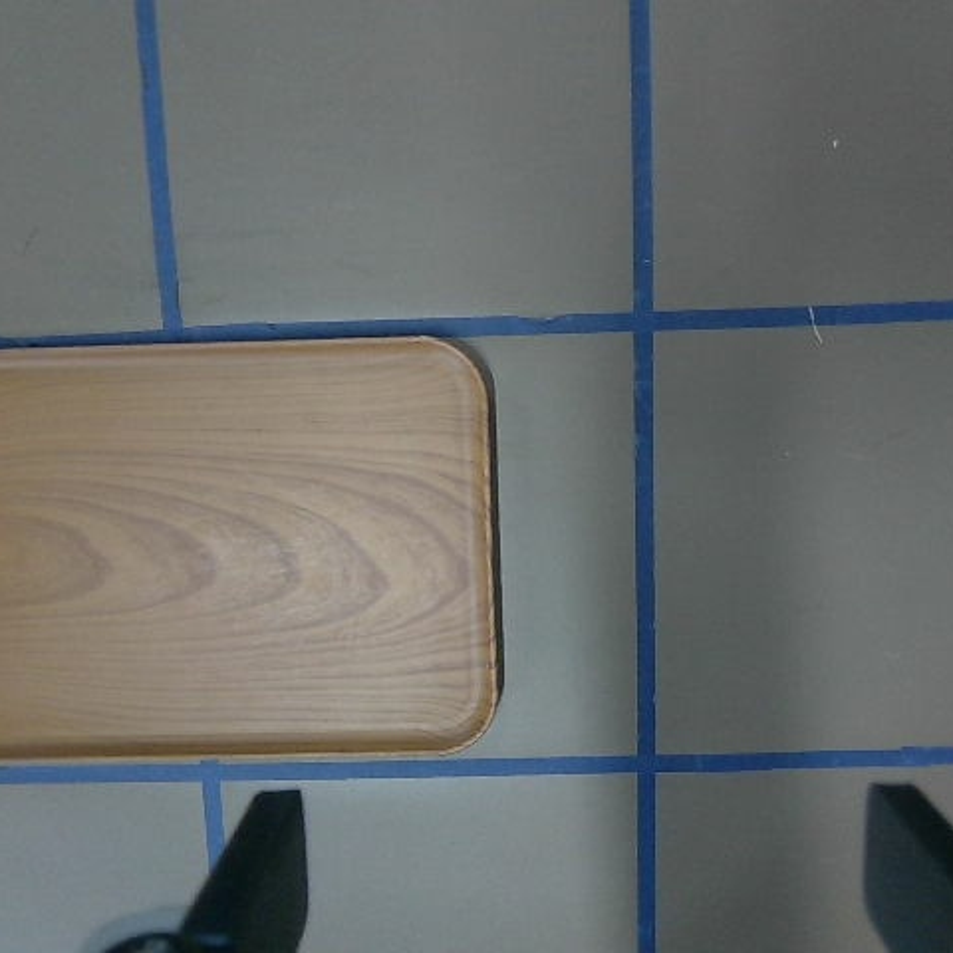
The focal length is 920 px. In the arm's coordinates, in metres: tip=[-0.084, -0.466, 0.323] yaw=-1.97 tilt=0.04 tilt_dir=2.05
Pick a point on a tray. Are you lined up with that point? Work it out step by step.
Tray: pixel (191, 550)
Where the gripper would land: (548, 503)
Offset right in the picture ≈ -0.190 m
Offset up in the picture ≈ -0.025 m
Picture right, in the arm's axes = (cos(yaw), sin(yaw)) = (cos(-1.97), sin(-1.97)) = (-0.389, -0.921)
Picture up, in the arm's axes = (-sin(yaw), cos(yaw)) = (0.921, -0.389)
Move = offset right × picture right + offset up × picture up = -0.190 × (-0.389, -0.921) + (-0.025) × (0.921, -0.389) = (0.051, 0.185) m
New position = tip + move = (-0.084, -0.466) + (0.051, 0.185) = (-0.033, -0.281) m
Distance to move = √(0.051² + 0.185²) = 0.192 m
Lined up (within 0.02 m)? 0.192 ≥ 0.02, so no
